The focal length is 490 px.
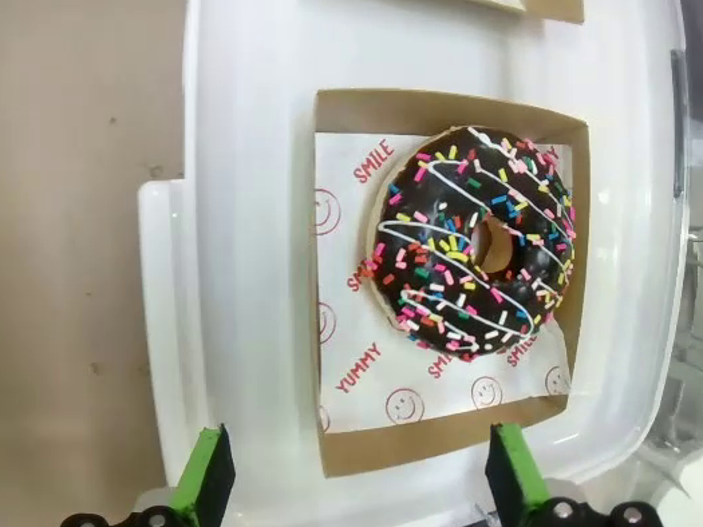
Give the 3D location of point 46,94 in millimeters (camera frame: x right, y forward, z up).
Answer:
(-112, 146, 64)

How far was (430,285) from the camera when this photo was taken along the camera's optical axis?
0.169m

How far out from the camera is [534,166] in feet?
0.581

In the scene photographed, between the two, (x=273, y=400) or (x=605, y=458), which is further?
(x=605, y=458)

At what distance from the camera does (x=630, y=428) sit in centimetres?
27.9

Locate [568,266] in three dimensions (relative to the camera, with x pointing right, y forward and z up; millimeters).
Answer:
(91, 190, -1)

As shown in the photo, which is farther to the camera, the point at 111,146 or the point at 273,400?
the point at 273,400

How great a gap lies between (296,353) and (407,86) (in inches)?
4.73

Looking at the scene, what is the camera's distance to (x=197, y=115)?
0.537 ft

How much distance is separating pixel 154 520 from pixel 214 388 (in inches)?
3.87

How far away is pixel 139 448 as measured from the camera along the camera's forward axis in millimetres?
178

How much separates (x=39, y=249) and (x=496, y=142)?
175mm

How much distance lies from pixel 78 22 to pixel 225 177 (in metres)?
0.086

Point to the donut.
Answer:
(474,240)

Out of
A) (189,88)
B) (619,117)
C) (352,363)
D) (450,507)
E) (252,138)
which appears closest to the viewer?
(189,88)

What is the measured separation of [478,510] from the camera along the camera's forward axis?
0.218 meters

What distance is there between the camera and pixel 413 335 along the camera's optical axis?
0.182 metres

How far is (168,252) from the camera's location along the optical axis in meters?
0.149
